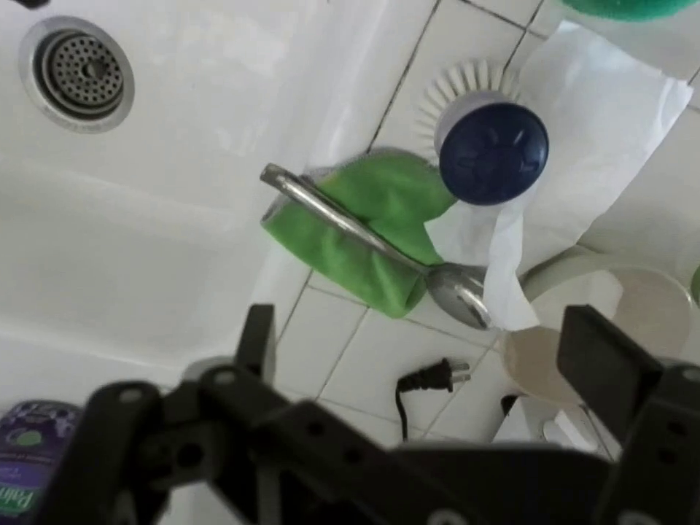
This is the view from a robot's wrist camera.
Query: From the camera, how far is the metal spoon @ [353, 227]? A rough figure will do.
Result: I'd say 0.37 m.
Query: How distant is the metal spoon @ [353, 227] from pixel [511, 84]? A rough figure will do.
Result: Roughly 0.13 m.
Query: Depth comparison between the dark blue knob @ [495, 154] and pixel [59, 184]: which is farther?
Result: Farther: pixel [59, 184]
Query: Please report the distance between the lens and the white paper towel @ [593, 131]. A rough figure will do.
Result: I'd estimate 0.33 m.
